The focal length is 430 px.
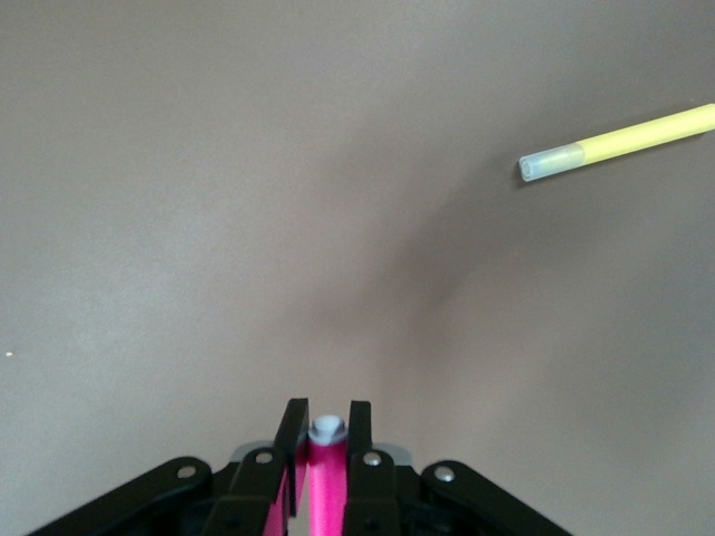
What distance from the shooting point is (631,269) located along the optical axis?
0.954 feet

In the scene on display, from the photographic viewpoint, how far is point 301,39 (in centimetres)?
24.7

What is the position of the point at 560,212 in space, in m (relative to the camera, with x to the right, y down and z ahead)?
(0.130, -0.037, 0.279)

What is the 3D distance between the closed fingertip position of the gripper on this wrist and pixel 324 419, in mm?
17

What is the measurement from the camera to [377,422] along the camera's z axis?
0.290 m

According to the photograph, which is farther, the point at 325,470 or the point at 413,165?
the point at 413,165

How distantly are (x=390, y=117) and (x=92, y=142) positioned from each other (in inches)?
6.79

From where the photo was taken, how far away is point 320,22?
0.247 meters

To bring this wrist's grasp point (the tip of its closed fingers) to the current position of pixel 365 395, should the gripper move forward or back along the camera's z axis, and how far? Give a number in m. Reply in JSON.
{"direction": "forward", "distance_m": 0.122}

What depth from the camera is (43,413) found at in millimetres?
266

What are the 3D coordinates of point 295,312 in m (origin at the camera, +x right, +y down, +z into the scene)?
(-0.041, 0.027, 0.272)

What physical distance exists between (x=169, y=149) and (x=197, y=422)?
6.73 inches

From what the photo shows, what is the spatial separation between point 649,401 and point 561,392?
6.9 cm

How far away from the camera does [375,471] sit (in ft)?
0.365

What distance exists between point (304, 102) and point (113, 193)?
0.405ft

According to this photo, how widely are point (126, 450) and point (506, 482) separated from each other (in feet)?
0.851

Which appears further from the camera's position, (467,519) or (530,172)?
(530,172)

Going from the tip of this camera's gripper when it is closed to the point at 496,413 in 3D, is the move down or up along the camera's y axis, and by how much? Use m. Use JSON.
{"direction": "down", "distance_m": 0.040}

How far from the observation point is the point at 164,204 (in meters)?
0.254

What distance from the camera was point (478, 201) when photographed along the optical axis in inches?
10.74

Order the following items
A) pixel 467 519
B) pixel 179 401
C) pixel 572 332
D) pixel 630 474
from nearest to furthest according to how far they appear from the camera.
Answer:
pixel 467 519, pixel 179 401, pixel 572 332, pixel 630 474

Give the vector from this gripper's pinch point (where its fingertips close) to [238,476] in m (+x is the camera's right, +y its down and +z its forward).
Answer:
(-0.020, -0.008, -0.055)

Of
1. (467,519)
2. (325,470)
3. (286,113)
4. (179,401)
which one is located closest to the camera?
(467,519)

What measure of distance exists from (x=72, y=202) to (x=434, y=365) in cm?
24.2

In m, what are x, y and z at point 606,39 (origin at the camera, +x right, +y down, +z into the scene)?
(0.152, -0.142, 0.264)

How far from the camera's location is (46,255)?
251 mm

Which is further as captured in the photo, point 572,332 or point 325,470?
point 572,332
